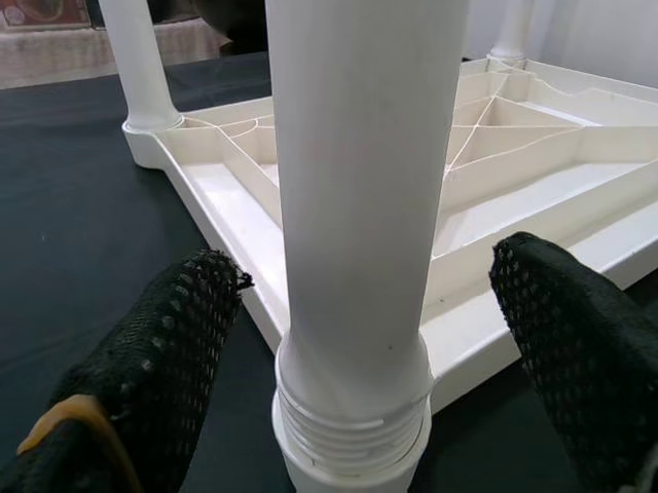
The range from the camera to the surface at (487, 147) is 0.326 m.
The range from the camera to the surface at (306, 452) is 0.113 m.
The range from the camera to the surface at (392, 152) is 0.074 m.
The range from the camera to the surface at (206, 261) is 0.087 m.
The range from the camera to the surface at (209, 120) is 0.340 m.
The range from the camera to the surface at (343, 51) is 0.067 m.
